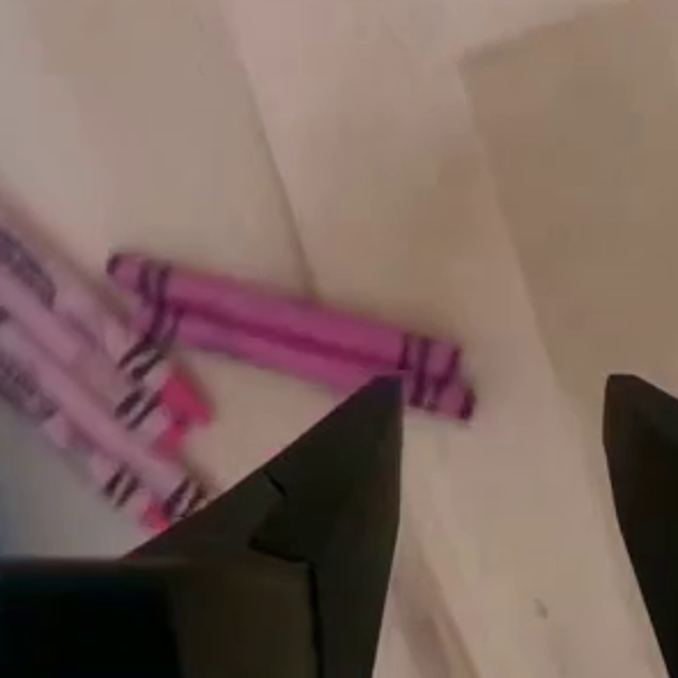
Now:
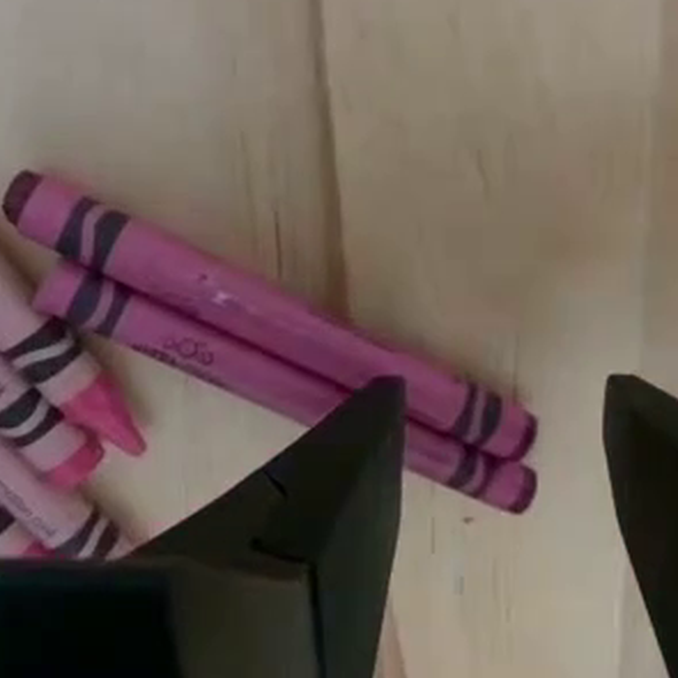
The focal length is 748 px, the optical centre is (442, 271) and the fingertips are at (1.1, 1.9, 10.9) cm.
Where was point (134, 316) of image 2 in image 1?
[187, 326]
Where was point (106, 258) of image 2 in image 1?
[165, 293]
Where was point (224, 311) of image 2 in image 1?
[241, 316]
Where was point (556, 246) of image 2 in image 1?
[442, 234]
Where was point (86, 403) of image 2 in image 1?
[169, 391]
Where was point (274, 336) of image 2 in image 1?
[274, 325]
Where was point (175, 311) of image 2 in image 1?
[210, 319]
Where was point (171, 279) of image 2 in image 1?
[203, 295]
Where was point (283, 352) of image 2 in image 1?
[283, 334]
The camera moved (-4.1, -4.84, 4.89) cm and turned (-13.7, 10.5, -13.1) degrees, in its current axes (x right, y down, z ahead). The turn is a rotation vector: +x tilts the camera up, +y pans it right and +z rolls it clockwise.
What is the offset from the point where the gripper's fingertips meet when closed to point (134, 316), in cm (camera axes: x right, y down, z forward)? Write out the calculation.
In image 1: (187, 326)
Lens distortion: small
With the camera's turn undone = (187, 326) rotated by (13.7, -10.5, 13.1) degrees = (30, 61)
Shift in y = 61 - 316 = -255 px
Pixels from centre = 61 - 271 = -210 px
Depth = (focal length * move down - pixels from centre * move ahead) / shift = (748 * (-4.84) - (-210) * 4.89) / (-255) = (-3620.32 - (-1026.9)) / (-255) = -2593.42 / (-255) = 10.2 cm
Right of the camera = (x - centre x) * depth / focal length = (134 - 442) * 10.2 / 748 = -4.2 cm
Down from the camera = (y - centre y) * depth / focal length = (316 - 271) * 10.2 / 748 = 0.6 cm
From the fingertips = (right, down, depth) - fingertips = (-4.2, 0.6, 10.2) - (1.1, 1.9, 10.9) = (-5.3, -1.3, -0.7) cm
Between the fingers? no
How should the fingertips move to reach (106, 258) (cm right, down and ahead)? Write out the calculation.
In image 1: (165, 293)
Lens distortion: small
With the camera's turn undone = (165, 293) rotated by (13.7, -10.5, 13.1) degrees = (8, 17)
Shift in y = 17 - 258 = -241 px
Pixels from centre = 17 - 271 = -254 px
Depth = (focal length * move down - pixels from centre * move ahead) / shift = (748 * (-4.84) - (-254) * 4.89) / (-241) = (-3620.32 - (-1242.06)) / (-241) = -2378.26 / (-241) = 9.9 cm
Right of the camera = (x - centre x) * depth / focal length = (106 - 442) * 9.9 / 748 = -4.4 cm
Down from the camera = (y - centre y) * depth / focal length = (258 - 271) * 9.9 / 748 = -0.2 cm
From the fingertips = (right, down, depth) - fingertips = (-4.4, -0.2, 9.9) - (1.1, 1.9, 10.9) = (-5.5, -2.1, -1.0) cm
Between the fingers? no
